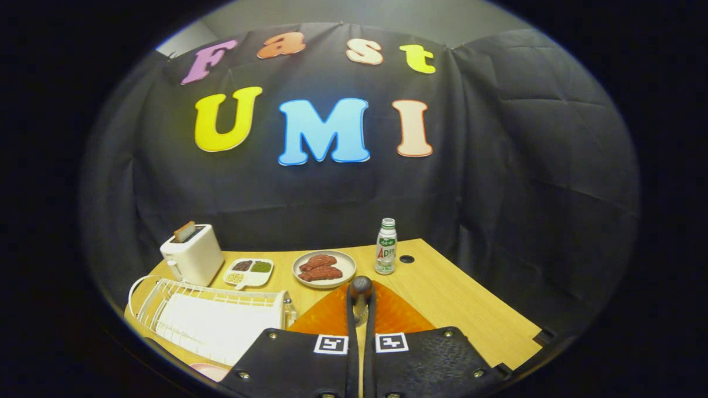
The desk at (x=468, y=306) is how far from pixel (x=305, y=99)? ~94.5 cm
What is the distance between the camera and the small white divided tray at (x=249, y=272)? ~50.4 cm
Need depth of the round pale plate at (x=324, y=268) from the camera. ~55.3 cm
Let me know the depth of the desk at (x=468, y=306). ~33.4 cm
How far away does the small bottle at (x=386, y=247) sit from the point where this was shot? ~51.0 cm
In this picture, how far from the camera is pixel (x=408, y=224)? ~83.9 cm
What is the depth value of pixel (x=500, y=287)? ~56.8 cm
